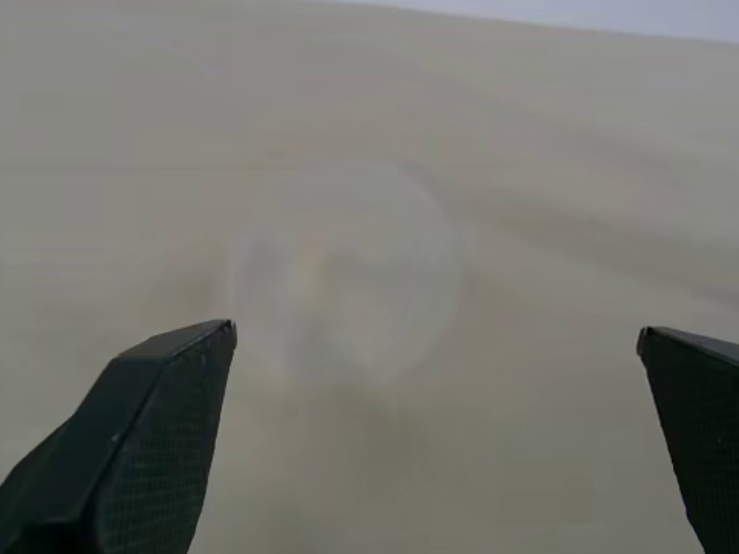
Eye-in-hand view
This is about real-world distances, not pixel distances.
The straight-line distance between the spot at pixel 127,537 and the spot at pixel 19,488 is 1.2 cm.
The camera sees the spot at pixel 75,430 at a depth of 6.4 cm.
Between the spot at pixel 144,498 and the spot at pixel 156,389, the distance is 1.2 cm.
